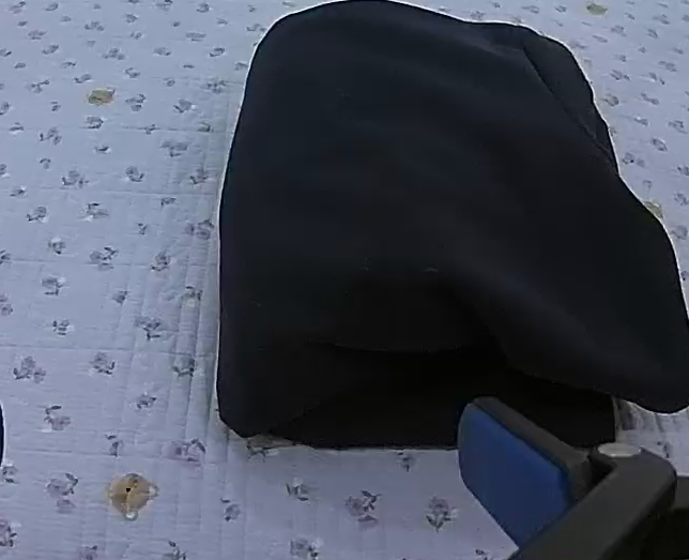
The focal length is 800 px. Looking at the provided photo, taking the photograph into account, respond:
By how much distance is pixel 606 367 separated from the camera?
13.77 inches

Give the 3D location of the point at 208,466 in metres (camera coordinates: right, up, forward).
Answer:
(-0.063, -0.089, 0.369)

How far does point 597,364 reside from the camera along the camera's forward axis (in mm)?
348

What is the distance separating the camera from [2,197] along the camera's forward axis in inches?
18.90

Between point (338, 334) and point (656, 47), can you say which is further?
point (656, 47)

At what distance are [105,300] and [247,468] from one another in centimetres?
13.2

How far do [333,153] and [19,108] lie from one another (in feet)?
0.91

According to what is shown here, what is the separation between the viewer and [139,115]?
54.8cm

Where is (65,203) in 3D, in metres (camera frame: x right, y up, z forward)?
(-0.176, 0.047, 0.481)

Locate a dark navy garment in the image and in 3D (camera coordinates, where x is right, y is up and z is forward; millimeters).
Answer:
[430, 223], at (40, 26, 371)

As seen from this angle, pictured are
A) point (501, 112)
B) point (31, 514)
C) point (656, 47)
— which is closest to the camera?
point (31, 514)

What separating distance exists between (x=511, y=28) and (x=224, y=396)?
34.2 cm

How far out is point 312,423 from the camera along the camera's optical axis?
381mm

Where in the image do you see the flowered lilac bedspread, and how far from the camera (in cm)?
(40, 138), 52.5 cm

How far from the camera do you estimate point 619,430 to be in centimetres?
39.4

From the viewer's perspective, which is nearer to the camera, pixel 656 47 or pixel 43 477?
pixel 43 477

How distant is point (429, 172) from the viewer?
1.307 ft

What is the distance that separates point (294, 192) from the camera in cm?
40.0

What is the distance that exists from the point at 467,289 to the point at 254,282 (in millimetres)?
102
